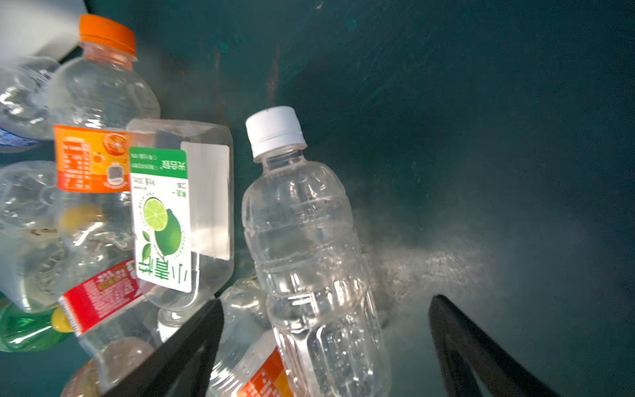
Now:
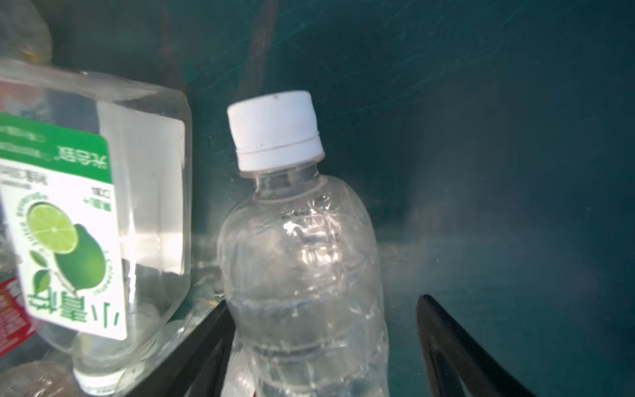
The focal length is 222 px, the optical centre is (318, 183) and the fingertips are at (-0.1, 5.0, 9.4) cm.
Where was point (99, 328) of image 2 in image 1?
[175, 284]
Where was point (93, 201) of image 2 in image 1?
[177, 192]
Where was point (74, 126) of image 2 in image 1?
[170, 147]
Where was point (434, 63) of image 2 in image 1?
[382, 77]
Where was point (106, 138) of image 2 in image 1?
[185, 151]
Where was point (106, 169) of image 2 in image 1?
[185, 170]
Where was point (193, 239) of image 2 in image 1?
[235, 233]
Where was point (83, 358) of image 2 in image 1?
[164, 312]
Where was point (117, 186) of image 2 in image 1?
[190, 180]
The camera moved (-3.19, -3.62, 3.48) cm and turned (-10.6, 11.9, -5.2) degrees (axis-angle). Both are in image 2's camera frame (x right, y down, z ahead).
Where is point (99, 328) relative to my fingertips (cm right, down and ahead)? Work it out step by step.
Match in image 1: (175, 284)
Lens distortion: small
Corrected for the turn = (175, 284) rotated by (10.6, -11.9, 5.2) degrees = (103, 234)
Shift in y = 234 − 328 = -94 px
Pixels from centre = 234 − 183 = 51 px
Depth = (focal length × move down − pixels from centre × move ahead) ÷ shift = (222 × (-3.62) − 51 × 3.48) ÷ (-94) = (-803.64 − 177.48) ÷ (-94) = -981.12 ÷ (-94) = 10.4 cm
Right of the camera ≈ -10.2 cm
Down from the camera ≈ 6.4 cm
From the fingertips = (right, down, depth) − fingertips = (-10.2, 6.4, 10.4) − (-0.1, 5.0, 9.4) = (-10.1, 1.4, 1.0) cm
Between the fingers? no
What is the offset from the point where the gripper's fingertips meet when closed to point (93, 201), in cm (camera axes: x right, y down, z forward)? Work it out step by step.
Match in image 1: (177, 192)
Lens distortion: small
Corrected for the turn = (177, 192) rotated by (10.6, -11.9, 5.2) degrees = (100, 131)
Shift in y = 131 − 201 = -70 px
Pixels from centre = 131 − 183 = -52 px
Depth = (focal length × move down − pixels from centre × move ahead) ÷ shift = (222 × (-3.62) − (-52) × 3.48) ÷ (-70) = (-803.64 − (-180.96)) ÷ (-70) = -622.68 ÷ (-70) = 8.9 cm
Right of the camera = (x − centre x) × depth ÷ focal length = (93 − 318) × 8.9 ÷ 222 = -9.0 cm
Down from the camera = (y − centre y) × depth ÷ focal length = (201 − 183) × 8.9 ÷ 222 = 0.7 cm
From the fingertips = (right, down, depth) − fingertips = (-9.0, 0.7, 8.9) − (-0.1, 5.0, 9.4) = (-8.9, -4.3, -0.5) cm
Between the fingers? no
